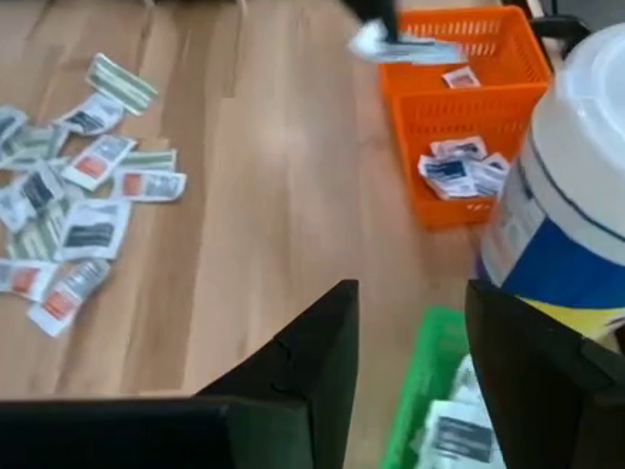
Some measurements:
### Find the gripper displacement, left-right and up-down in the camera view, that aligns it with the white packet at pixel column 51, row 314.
The move is 25.3 centimetres to the left and 13.4 centimetres down.

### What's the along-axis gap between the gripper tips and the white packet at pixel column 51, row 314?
19.7 centimetres forward.

